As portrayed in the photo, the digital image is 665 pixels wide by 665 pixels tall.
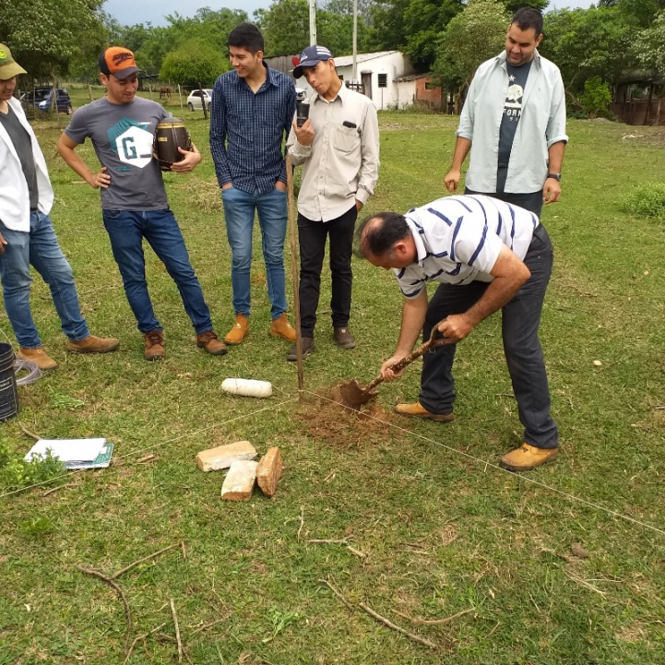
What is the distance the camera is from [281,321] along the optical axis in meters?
4.96

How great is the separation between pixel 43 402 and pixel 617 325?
466 centimetres

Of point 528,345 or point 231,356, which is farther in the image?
point 231,356

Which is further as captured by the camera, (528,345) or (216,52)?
(216,52)

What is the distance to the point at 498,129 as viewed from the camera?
406cm

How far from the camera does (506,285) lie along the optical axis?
2773 mm

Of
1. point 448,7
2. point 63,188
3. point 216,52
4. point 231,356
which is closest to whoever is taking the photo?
point 231,356

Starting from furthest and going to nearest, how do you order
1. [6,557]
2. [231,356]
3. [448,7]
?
[448,7] → [231,356] → [6,557]

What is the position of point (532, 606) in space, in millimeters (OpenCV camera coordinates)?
(843, 1154, 2502)

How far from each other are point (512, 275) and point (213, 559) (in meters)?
1.90

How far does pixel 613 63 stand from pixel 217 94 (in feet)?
107

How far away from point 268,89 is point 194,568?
10.9 ft

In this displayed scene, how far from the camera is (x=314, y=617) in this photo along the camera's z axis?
246cm

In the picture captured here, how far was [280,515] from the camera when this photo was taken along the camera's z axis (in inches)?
118

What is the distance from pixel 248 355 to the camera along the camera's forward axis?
15.6 ft

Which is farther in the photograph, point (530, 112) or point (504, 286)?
point (530, 112)

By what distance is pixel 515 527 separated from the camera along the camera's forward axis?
9.62 feet

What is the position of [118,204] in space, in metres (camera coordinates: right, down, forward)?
(-1.52, -0.91, 4.23)

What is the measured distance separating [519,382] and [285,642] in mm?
1774

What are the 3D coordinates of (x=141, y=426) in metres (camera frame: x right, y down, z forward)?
(-1.21, 0.60, 3.78)

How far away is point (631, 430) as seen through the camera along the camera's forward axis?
3.70 m

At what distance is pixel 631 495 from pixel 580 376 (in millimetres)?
1365

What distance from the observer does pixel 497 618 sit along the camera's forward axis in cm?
245
